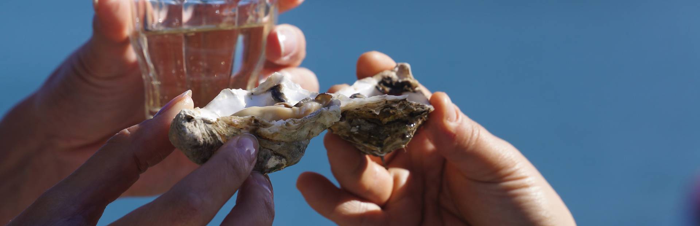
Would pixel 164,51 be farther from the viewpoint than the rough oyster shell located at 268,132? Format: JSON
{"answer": true}

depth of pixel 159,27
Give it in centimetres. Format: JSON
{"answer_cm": 37.5}

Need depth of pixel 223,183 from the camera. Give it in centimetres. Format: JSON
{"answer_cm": 22.4}

